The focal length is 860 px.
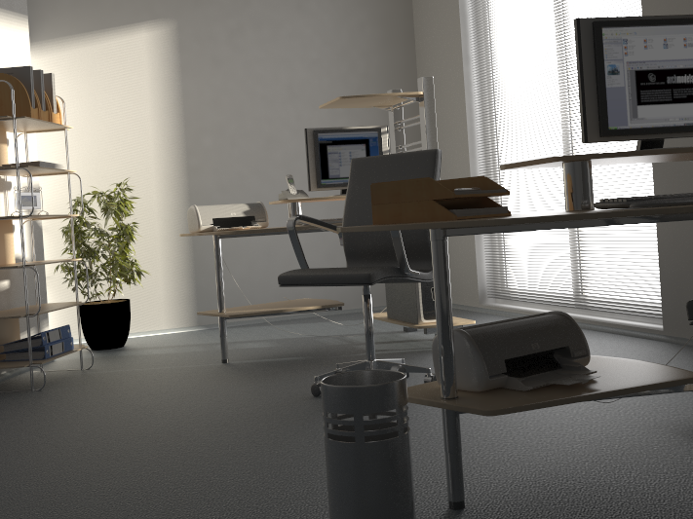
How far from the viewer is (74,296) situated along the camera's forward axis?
20.4 feet

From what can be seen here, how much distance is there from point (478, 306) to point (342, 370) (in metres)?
2.83

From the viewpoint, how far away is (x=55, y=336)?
4639 millimetres

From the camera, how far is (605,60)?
8.36ft

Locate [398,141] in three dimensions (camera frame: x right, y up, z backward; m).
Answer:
(0.33, 0.76, -5.52)

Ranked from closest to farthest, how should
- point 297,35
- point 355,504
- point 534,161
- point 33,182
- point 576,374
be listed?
point 355,504 → point 576,374 → point 534,161 → point 33,182 → point 297,35

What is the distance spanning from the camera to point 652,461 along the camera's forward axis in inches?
98.3

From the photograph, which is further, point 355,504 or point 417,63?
point 417,63

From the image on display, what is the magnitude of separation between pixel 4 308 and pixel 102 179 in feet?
5.33

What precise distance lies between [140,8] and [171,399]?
3532 millimetres

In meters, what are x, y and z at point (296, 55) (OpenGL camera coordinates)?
(-0.39, 1.61, -6.73)

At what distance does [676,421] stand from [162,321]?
4.30 metres

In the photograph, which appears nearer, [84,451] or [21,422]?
[84,451]

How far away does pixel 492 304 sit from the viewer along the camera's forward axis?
20.9 ft

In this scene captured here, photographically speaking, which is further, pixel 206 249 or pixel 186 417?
pixel 206 249

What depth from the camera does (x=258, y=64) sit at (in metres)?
6.63

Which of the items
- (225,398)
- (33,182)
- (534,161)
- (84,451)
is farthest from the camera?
(33,182)

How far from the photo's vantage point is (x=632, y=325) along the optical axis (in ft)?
15.8

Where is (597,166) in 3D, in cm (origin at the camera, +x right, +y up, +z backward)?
(154, 57, -524)

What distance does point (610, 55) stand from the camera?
2.55 metres

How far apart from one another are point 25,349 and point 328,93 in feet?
10.8

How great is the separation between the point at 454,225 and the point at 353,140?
3235 mm

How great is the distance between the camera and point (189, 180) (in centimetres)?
647
